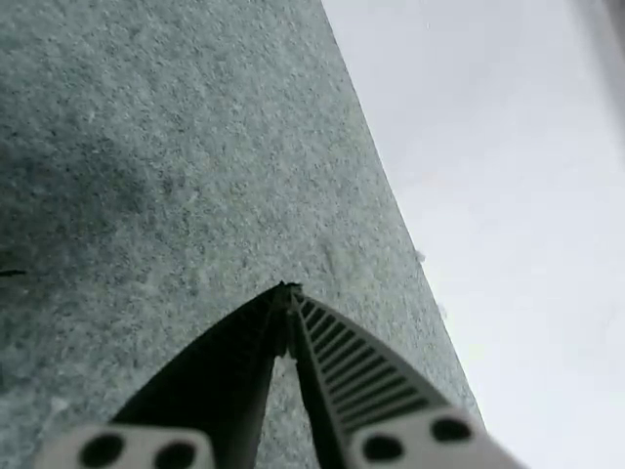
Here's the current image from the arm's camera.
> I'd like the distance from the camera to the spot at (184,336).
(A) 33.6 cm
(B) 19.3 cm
B
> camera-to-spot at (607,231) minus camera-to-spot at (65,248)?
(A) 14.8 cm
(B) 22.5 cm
B
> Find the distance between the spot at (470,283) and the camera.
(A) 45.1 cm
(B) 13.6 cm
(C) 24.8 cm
A
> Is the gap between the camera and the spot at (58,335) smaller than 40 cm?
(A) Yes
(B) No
A
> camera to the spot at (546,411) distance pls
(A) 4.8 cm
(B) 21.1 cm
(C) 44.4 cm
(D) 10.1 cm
C
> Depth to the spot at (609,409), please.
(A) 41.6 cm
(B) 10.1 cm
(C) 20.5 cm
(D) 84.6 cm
A
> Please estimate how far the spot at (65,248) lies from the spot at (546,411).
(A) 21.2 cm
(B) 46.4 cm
B
